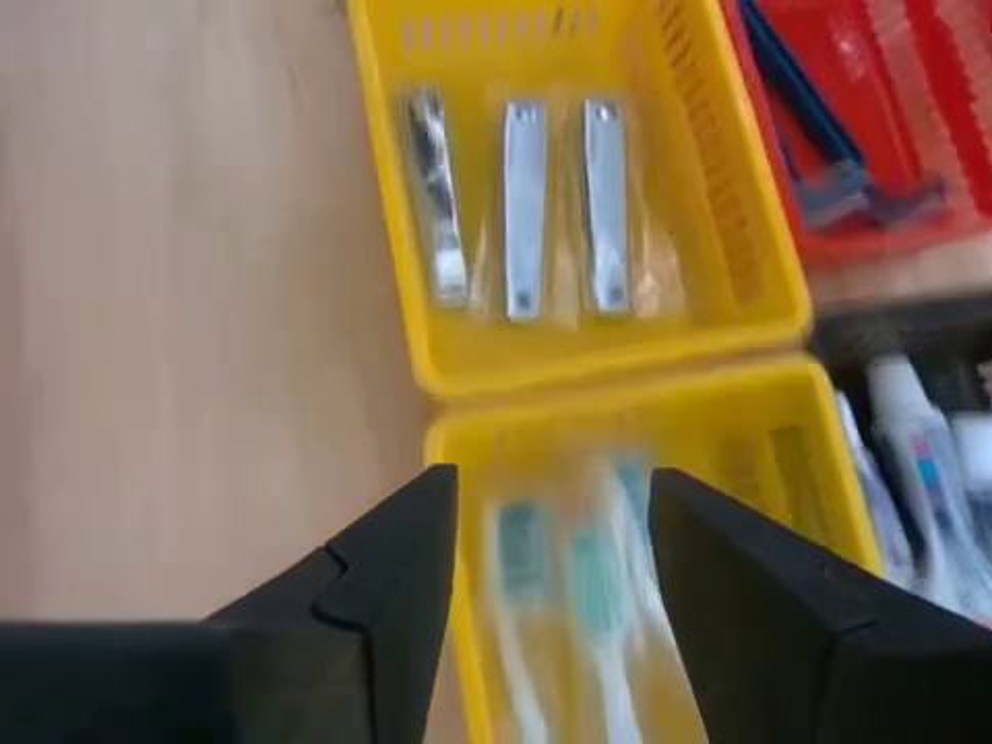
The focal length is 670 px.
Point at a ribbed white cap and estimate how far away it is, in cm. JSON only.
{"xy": [980, 435], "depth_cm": 22.4}
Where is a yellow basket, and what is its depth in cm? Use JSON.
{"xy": [641, 48], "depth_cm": 24.7}
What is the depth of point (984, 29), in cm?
24.1
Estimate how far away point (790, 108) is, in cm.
26.9
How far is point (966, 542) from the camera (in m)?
0.212
